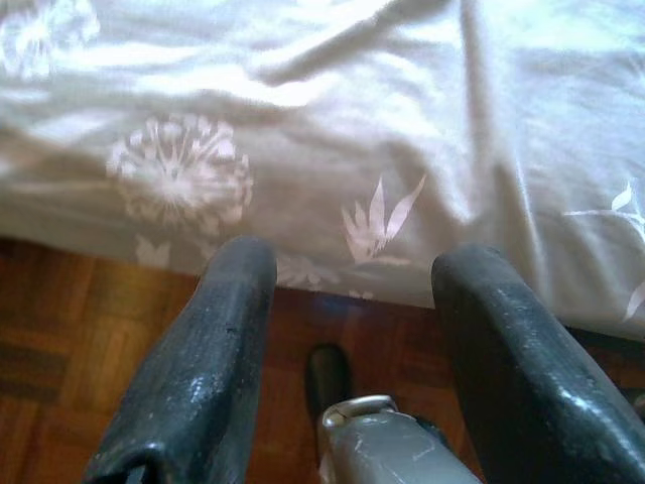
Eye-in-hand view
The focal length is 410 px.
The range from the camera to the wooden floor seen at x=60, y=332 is 647 mm.
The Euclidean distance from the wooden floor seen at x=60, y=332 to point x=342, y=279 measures 567 mm.
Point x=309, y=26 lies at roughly 248 mm from the camera.
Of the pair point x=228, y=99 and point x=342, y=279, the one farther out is point x=342, y=279.
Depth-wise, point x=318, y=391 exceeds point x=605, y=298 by 358 mm.
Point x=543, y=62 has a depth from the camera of 253 mm.
